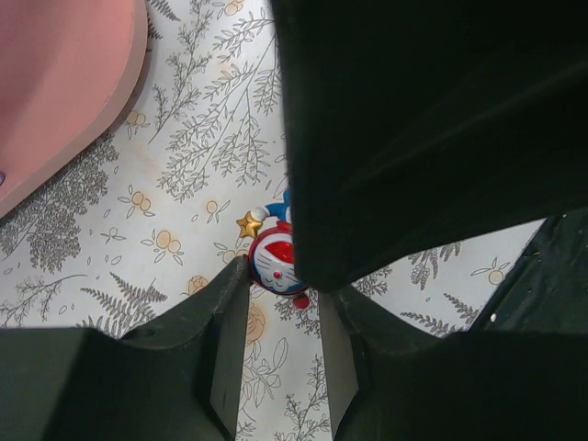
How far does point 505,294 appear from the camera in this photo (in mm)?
209

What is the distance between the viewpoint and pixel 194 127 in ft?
0.832

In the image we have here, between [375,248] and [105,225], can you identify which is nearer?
[375,248]

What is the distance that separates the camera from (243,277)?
0.127 metres

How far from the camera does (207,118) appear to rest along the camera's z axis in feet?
0.827

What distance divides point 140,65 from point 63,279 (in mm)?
168

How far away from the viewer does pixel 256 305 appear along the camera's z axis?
23.9 cm

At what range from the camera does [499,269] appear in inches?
8.26

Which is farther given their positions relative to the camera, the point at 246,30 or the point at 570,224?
the point at 246,30

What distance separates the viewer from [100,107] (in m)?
0.237

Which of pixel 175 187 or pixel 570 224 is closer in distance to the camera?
pixel 570 224

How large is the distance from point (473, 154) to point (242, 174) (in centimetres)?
19.3

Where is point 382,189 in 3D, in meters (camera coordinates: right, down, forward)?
(0.019, -0.007, 0.070)

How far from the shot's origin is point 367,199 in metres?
0.073

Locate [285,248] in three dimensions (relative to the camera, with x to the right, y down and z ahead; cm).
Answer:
(-0.1, 0.9, 13.6)

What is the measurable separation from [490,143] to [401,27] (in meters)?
0.028

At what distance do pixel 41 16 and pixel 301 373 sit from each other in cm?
30.2
